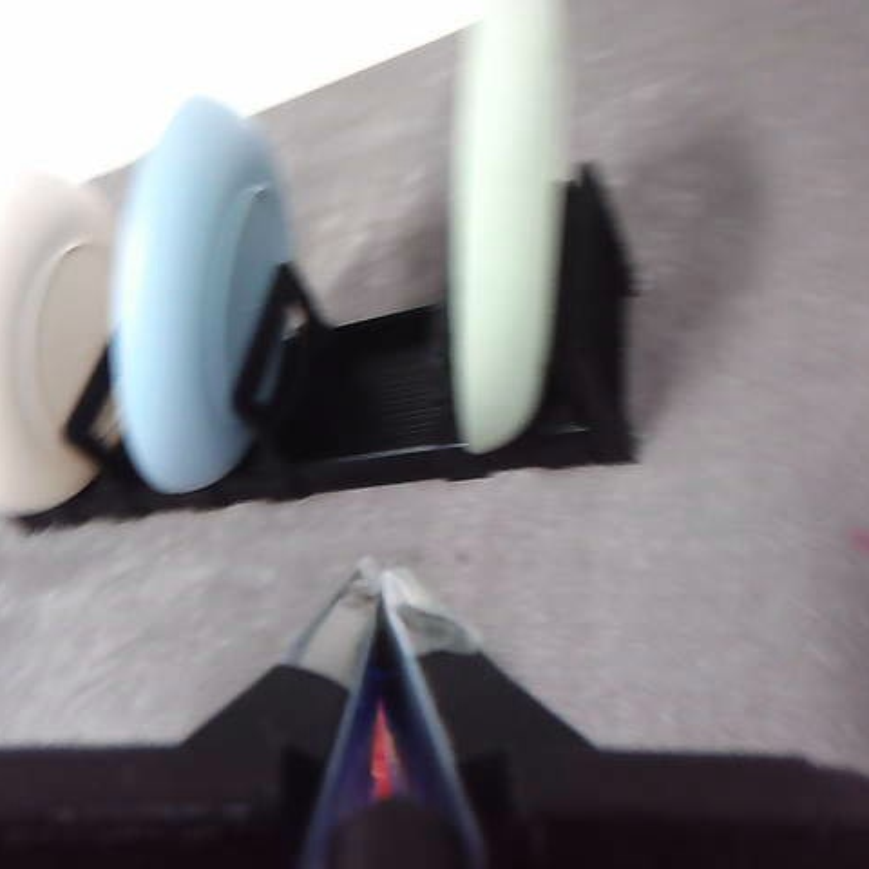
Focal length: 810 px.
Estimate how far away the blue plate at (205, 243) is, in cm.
37.1
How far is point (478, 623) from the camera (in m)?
0.350
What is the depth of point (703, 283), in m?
0.406
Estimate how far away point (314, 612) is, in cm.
39.4
